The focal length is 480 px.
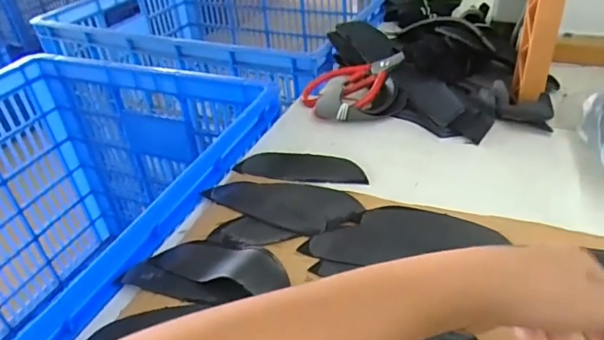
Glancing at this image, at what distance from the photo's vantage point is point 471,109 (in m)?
0.563

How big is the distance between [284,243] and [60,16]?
86.3 centimetres

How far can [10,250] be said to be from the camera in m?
0.809

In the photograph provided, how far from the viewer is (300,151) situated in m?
0.563

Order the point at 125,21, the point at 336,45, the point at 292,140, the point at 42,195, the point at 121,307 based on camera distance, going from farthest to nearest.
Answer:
the point at 125,21, the point at 42,195, the point at 336,45, the point at 292,140, the point at 121,307

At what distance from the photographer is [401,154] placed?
541mm

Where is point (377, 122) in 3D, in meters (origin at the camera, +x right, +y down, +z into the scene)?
(0.093, -0.058, 0.593)

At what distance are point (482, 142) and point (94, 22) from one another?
36.21 inches

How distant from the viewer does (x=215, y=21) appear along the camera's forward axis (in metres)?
1.347

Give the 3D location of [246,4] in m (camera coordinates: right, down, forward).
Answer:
(-0.144, -0.433, 1.265)

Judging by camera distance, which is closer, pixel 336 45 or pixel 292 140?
pixel 292 140

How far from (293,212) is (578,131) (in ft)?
1.071

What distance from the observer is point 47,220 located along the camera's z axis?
2.864ft

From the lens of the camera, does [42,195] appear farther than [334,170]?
Yes

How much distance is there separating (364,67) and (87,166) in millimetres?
589

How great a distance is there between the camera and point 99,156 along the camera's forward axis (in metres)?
0.953

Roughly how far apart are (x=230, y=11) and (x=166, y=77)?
65.0 centimetres

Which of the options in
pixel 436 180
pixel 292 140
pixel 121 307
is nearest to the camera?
pixel 121 307

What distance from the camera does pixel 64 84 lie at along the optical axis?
0.848 m

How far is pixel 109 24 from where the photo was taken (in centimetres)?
113.9

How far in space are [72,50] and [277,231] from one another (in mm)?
816

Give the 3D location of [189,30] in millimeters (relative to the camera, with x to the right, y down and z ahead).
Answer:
(-320, -398, 1377)

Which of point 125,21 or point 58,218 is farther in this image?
point 125,21
